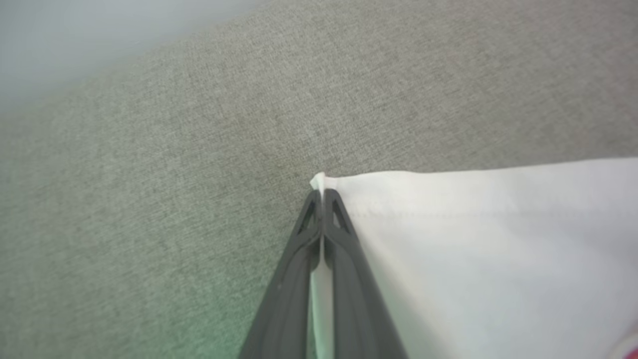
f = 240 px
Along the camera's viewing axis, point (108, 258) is 3.6 in out.
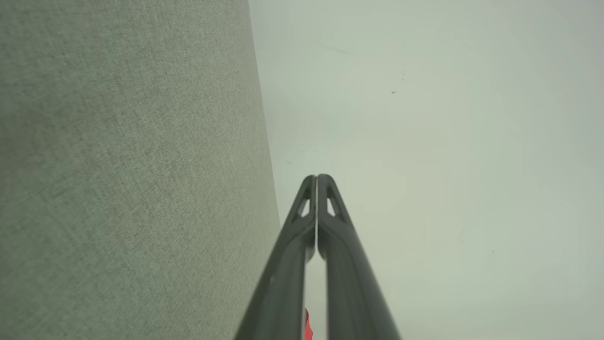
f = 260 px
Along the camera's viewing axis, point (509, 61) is 18.1 in out.
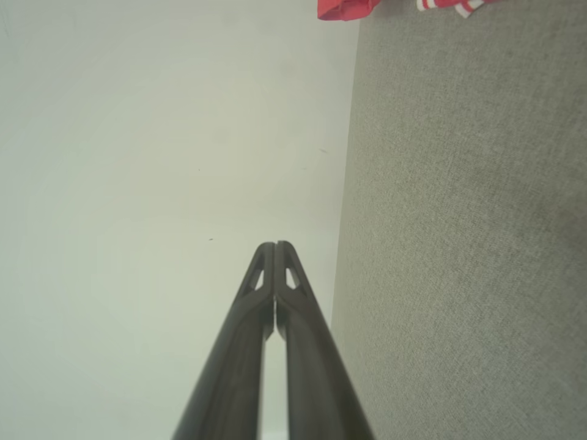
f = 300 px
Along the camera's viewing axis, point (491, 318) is 6.5 in out.
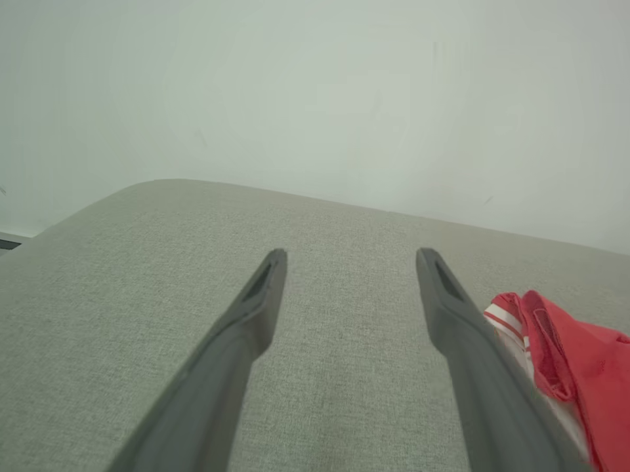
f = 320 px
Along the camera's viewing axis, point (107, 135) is 25.7 in out.
